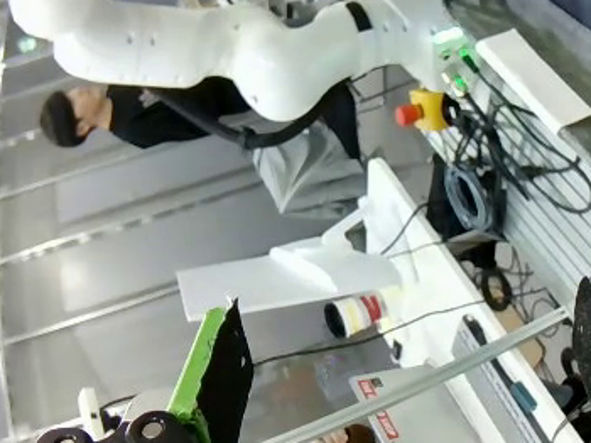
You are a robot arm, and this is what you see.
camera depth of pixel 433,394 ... 1.2 m.
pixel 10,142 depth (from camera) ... 4.2 m.
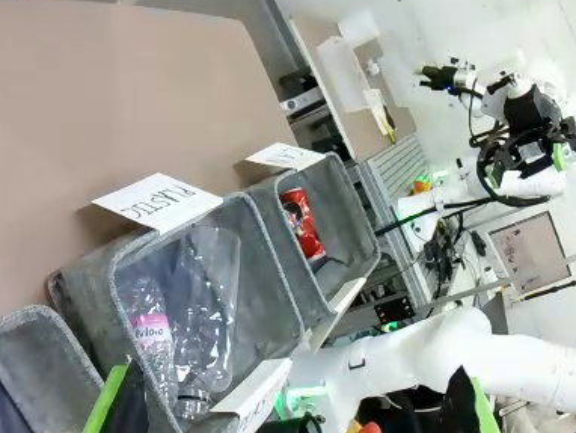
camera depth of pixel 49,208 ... 0.6 m.
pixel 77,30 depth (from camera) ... 0.7 m.
